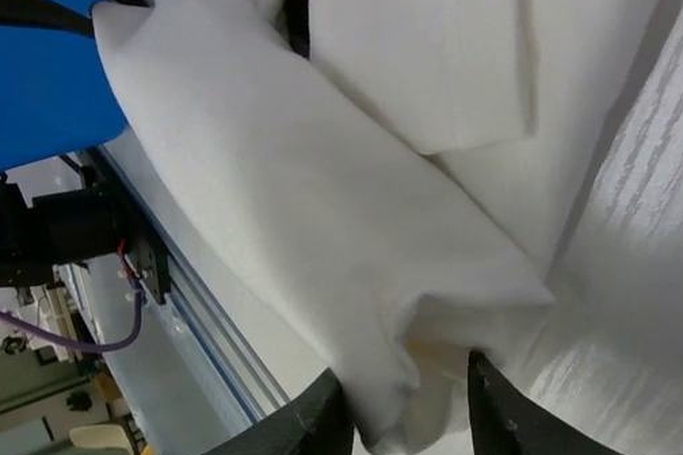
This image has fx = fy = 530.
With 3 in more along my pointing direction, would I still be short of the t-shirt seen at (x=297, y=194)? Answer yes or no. no
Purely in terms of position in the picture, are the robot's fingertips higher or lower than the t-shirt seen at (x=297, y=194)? In the picture, the robot's fingertips appear lower than the t-shirt seen at (x=297, y=194).
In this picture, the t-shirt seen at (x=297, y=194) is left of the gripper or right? Left, that's it.
